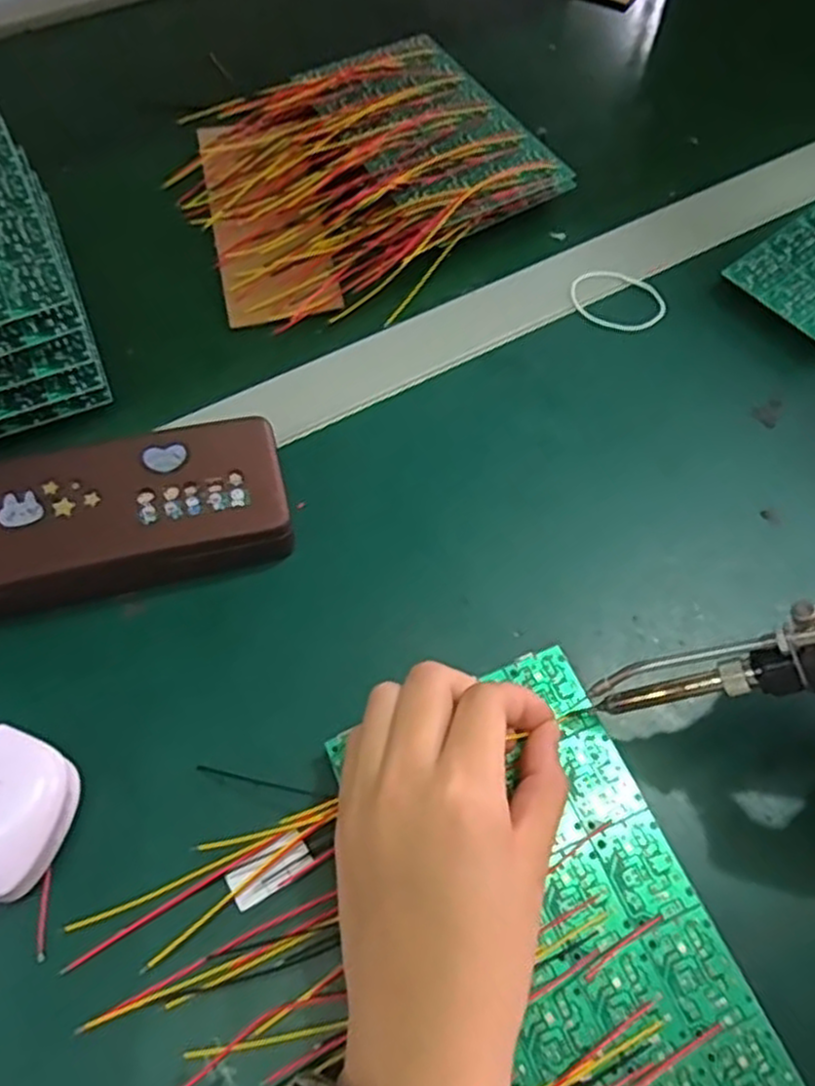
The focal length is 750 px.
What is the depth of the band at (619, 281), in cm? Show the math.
Edges: (570, 287), (665, 316)
Real span ≈ 5.6 cm
Apparent span = √((665 − 570)² + (316 − 287)²) = 99 px
Depth = focal length × real span / apparent span = 750 × 5.6 / 99 = 42.4 cm
